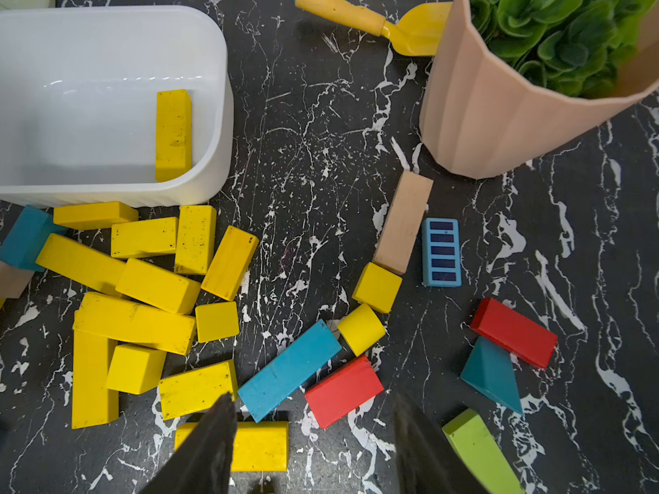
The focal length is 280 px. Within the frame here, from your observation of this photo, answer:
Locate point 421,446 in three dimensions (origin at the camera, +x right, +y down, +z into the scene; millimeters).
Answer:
(24, 49, 73)

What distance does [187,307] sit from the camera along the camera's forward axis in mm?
237

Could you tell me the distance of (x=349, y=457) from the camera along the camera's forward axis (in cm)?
23.1

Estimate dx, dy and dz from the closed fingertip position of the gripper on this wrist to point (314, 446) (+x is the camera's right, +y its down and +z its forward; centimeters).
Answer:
(-0.9, 10.5, 13.7)

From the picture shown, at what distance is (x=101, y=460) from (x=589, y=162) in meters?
0.524

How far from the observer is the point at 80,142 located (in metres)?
0.277

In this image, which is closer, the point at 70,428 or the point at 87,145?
the point at 70,428

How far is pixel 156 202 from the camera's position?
0.799ft

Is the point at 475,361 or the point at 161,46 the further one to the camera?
the point at 161,46

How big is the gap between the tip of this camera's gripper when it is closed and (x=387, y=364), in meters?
0.169

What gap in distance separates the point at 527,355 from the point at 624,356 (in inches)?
3.77

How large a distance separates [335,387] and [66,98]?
393 millimetres

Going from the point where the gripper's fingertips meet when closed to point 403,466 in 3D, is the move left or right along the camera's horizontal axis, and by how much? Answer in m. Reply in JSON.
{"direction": "right", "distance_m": 0.027}

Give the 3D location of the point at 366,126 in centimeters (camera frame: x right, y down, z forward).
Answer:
(3.8, -11.8, 29.5)

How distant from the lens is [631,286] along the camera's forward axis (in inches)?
10.60

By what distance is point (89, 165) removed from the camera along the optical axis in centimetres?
27.2

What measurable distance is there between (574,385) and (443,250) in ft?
0.504

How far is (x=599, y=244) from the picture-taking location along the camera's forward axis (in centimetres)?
27.7

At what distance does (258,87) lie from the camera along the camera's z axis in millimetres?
301

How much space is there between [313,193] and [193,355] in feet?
0.588

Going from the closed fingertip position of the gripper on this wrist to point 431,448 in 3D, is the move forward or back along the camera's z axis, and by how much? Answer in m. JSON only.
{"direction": "back", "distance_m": 0.024}

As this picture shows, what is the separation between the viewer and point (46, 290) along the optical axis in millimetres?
249

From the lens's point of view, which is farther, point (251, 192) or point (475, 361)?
point (251, 192)

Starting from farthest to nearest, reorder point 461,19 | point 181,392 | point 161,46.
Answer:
point 161,46 > point 181,392 > point 461,19

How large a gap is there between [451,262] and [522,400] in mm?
124

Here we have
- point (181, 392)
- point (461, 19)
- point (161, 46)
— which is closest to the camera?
point (461, 19)

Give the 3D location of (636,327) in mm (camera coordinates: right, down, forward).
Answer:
(273, 67, 262)
